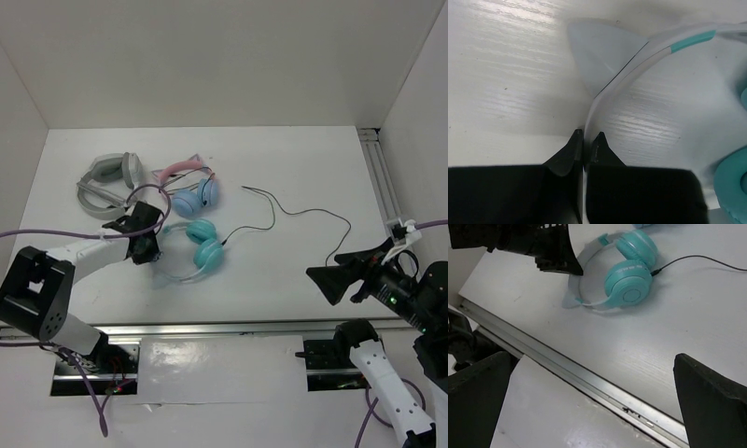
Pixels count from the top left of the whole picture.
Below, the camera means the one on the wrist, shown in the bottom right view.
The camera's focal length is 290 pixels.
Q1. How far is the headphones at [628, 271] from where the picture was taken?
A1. It's about 0.492 m away.

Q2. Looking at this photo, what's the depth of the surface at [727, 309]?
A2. That's 0.459 m.

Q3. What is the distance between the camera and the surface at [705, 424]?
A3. About 0.105 m.

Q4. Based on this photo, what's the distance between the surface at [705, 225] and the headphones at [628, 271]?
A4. The distance is about 0.192 m.

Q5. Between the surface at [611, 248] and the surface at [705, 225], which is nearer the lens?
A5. The surface at [705, 225] is nearer.

